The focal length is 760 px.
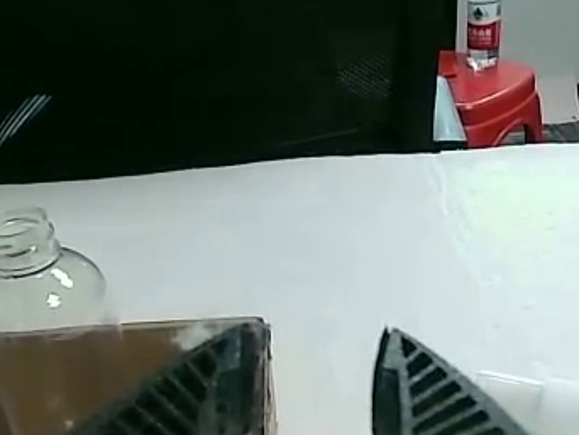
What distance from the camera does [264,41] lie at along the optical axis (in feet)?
2.155

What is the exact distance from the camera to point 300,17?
0.640 metres

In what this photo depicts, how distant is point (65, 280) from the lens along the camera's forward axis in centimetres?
23.3

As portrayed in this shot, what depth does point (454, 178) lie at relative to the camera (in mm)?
460

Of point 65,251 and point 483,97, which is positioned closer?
point 65,251

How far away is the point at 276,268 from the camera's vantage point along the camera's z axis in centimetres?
39.8

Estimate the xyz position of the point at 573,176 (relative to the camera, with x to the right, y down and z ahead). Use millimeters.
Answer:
(166, -24, 446)

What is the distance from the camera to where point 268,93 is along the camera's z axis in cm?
69.2

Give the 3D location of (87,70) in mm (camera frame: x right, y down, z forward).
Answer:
(-175, -128, 670)

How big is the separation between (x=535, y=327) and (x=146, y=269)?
0.659 feet

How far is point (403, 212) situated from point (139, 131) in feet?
1.160

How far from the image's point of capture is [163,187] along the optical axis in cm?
48.8

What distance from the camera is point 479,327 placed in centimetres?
34.1

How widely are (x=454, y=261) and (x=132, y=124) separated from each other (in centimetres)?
40.7

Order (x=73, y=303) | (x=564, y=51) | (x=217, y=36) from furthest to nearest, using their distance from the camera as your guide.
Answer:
(x=564, y=51), (x=217, y=36), (x=73, y=303)

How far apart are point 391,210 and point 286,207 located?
0.062 m

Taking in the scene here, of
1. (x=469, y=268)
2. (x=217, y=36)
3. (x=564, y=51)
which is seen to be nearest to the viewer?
(x=469, y=268)

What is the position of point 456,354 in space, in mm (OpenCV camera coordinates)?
(72, 59, 327)

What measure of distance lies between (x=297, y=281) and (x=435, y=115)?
1.490ft

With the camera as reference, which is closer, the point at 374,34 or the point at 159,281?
the point at 159,281

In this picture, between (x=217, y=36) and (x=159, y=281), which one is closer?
(x=159, y=281)

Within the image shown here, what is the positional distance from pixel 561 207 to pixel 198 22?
1.160ft

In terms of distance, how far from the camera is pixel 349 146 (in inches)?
28.62
